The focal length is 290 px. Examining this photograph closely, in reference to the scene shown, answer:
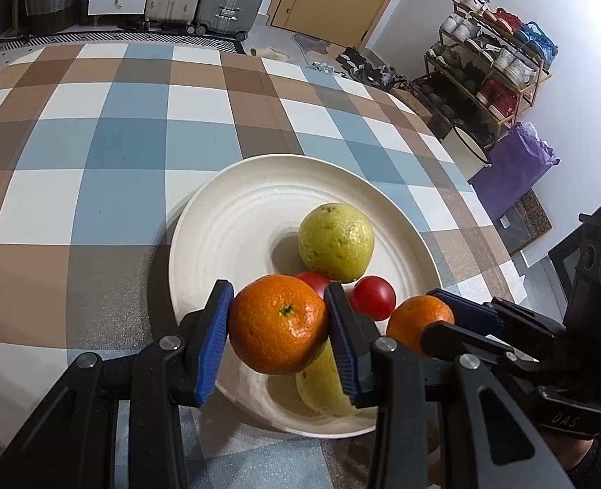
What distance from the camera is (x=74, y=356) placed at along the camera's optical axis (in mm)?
107

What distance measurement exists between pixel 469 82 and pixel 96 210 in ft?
5.49

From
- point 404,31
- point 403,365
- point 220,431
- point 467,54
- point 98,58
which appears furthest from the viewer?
point 404,31

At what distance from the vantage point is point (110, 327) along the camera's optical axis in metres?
0.12

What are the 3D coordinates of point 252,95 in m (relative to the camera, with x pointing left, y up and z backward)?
(0.052, 0.168, -0.289)

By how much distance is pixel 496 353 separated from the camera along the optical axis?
11.2 cm

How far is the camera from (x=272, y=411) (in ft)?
0.42

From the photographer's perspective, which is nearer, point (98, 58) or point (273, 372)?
point (273, 372)

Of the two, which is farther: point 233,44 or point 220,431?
point 233,44

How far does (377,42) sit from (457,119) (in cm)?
125.8

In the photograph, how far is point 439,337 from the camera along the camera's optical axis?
0.12 m

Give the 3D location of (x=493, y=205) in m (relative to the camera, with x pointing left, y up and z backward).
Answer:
(-0.973, 0.164, -1.186)

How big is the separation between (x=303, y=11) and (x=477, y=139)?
1579 mm

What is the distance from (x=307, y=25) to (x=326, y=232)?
2343 mm

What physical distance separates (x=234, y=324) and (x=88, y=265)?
10.4 centimetres

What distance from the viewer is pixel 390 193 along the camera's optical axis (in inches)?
11.57

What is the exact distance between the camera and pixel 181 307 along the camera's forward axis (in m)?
0.13

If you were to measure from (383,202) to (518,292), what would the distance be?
0.29 meters

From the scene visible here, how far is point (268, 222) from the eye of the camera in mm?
198

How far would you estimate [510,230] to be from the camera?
1.20m

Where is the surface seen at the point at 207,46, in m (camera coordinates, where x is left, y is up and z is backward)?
(0.469, 1.013, -1.158)

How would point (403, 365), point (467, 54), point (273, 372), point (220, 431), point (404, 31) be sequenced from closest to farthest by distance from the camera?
1. point (403, 365)
2. point (273, 372)
3. point (220, 431)
4. point (467, 54)
5. point (404, 31)
